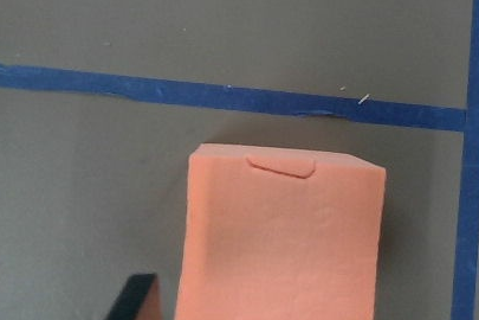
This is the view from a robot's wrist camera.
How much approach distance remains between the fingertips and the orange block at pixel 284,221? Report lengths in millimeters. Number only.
9
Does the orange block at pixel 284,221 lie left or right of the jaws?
left
